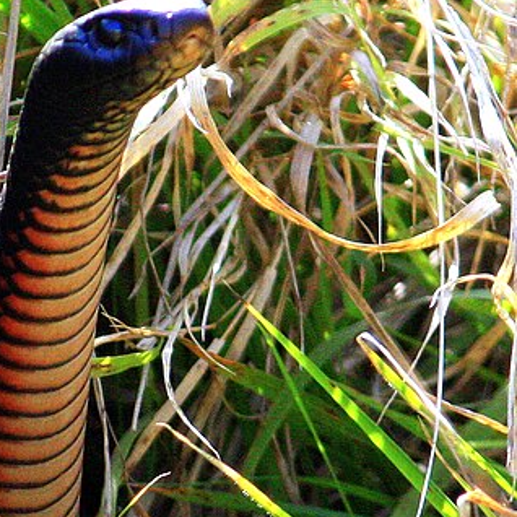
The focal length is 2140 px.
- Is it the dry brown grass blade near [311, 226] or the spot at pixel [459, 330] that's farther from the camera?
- the spot at pixel [459, 330]
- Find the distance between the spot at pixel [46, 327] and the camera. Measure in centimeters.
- 55.1 centimeters
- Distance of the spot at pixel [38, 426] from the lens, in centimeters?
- 56.7 centimeters
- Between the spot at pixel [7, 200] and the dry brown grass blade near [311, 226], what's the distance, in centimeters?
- 7.7 centimeters
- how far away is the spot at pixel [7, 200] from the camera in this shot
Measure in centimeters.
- 54.1 centimeters
